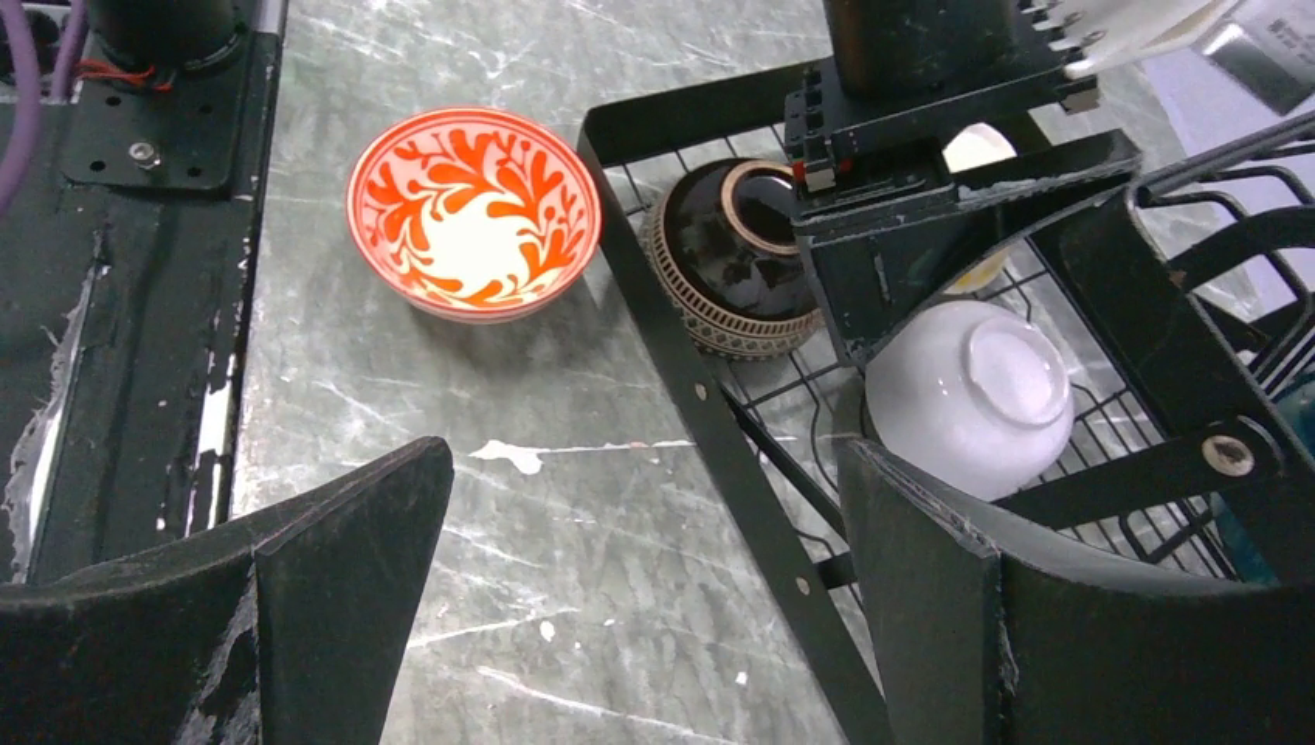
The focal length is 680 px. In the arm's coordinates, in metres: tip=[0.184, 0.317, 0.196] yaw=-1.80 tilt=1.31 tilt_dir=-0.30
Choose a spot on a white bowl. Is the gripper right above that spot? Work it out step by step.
White bowl: at (969, 395)
Going straight down, the gripper lands at: (558, 572)
Error right in the image: about 0.181 m
Error up in the image: about 0.077 m
Image right, in the arm's axes = (cos(yaw), sin(yaw)) = (cos(-1.80), sin(-1.80)) = (-0.227, -0.974)
Image up, in the arm's axes = (-sin(yaw), cos(yaw)) = (0.974, -0.227)
Move = error right * image right + error up * image up = 0.181 * (-0.227, -0.974) + 0.077 * (0.974, -0.227) = (0.034, -0.194) m
New position = tip + move = (0.184, 0.317) + (0.034, -0.194) = (0.218, 0.123) m
Distance to move = sqrt(0.034^2 + (-0.194)^2) = 0.197 m
Lined up (within 0.02 m)? 0.197 >= 0.02, so no
